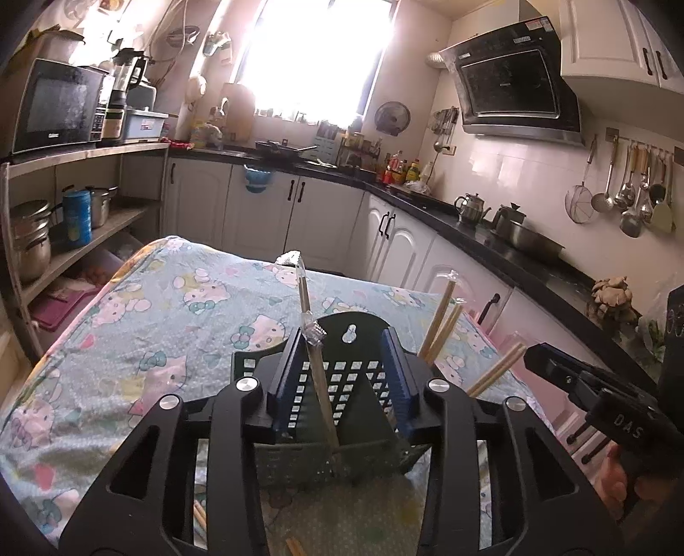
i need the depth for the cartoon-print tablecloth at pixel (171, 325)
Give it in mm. roughly 320mm
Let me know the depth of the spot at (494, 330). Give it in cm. roughly 56.9cm
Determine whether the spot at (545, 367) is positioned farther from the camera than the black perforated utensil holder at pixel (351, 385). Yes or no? no
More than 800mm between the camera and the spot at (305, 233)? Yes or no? yes
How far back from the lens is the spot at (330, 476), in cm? roughly 18.1cm
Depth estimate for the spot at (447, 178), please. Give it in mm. roughly 1662mm
